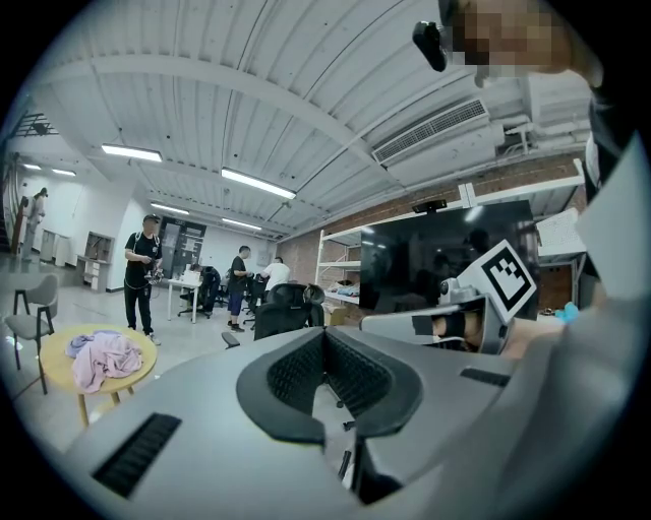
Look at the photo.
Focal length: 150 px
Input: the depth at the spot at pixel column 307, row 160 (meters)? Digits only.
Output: 2.068
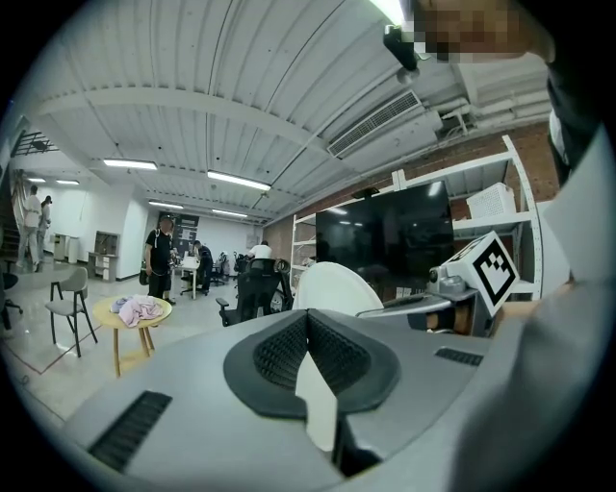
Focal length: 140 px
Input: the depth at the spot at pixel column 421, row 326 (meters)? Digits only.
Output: 0.107
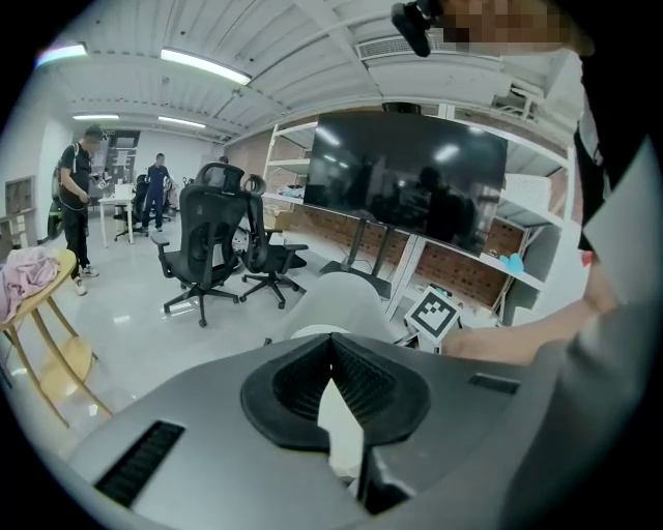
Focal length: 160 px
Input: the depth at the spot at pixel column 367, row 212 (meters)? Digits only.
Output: 0.923
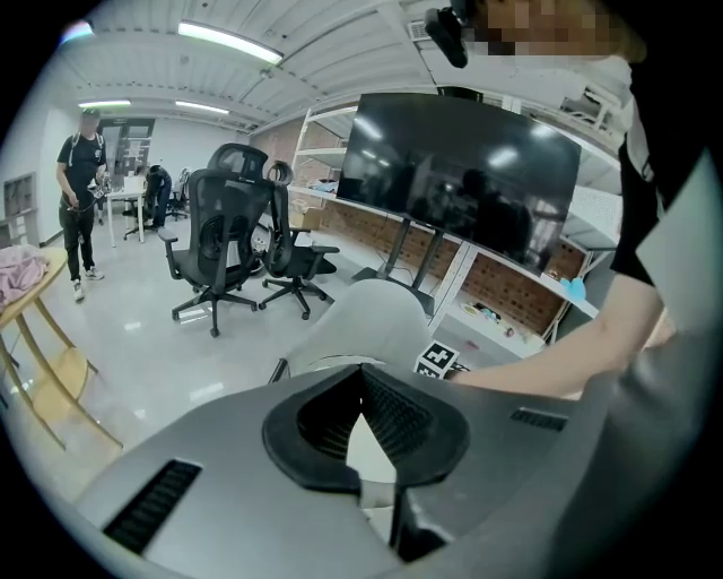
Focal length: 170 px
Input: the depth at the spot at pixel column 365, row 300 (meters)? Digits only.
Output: 0.507
